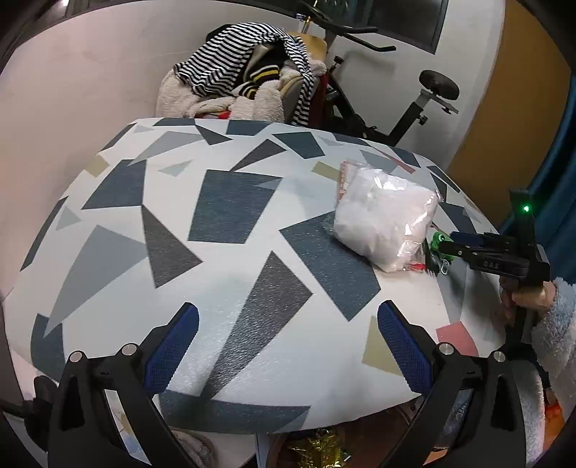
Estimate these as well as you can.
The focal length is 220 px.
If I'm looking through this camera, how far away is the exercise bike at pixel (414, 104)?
75.6 cm
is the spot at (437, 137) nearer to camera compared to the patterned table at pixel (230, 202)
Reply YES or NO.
NO
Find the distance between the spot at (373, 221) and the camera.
22.0 cm
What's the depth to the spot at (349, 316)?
19.6 cm
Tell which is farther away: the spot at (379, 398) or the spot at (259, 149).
The spot at (259, 149)
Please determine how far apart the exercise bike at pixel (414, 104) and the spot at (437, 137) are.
33.8 cm
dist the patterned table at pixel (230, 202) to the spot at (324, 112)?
101.3 cm
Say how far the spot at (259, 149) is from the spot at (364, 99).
112.4 cm
